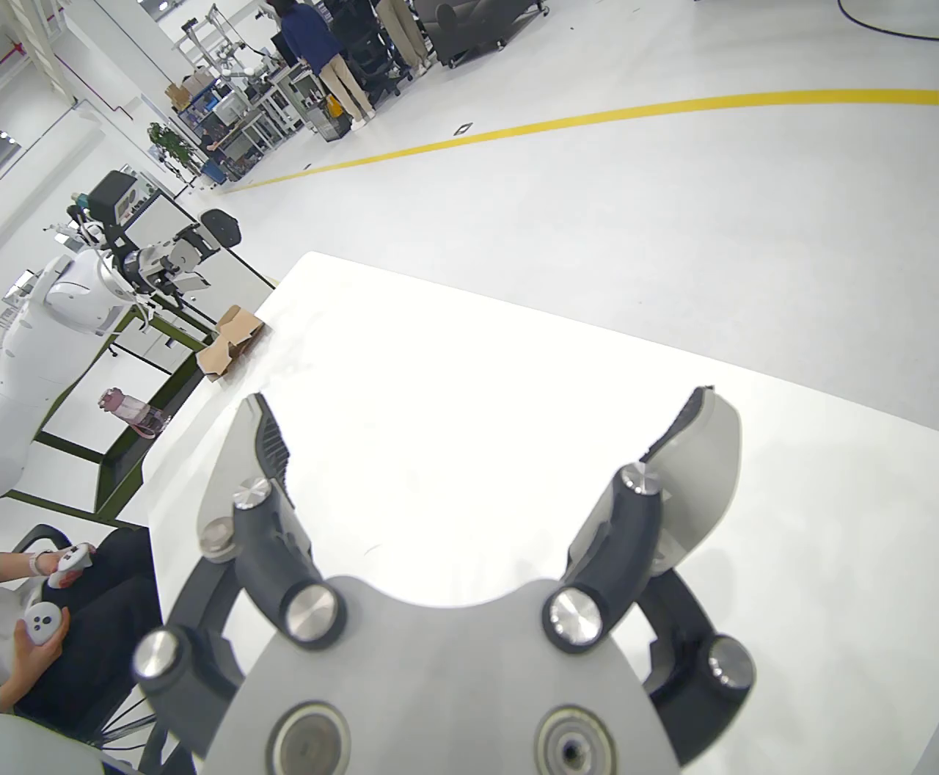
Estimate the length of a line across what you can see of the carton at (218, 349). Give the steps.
Actual size ≈ 14.4 cm
Edges: (201, 369), (251, 313)
Size in pixels = sqrt((251 - 201)^2 + (369 - 313)^2) = 75 px
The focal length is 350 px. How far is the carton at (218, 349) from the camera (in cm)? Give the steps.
Distance from the camera = focal length * actual size / size in pixels = 350 * 14.4 / 75 = 67.2 cm
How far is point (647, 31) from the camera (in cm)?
198.1
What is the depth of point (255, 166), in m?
4.583
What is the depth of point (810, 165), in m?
0.999
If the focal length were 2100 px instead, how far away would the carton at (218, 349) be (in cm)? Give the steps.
Distance from the camera = focal length * actual size / size in pixels = 2100 * 14.4 / 75 = 403.2 cm
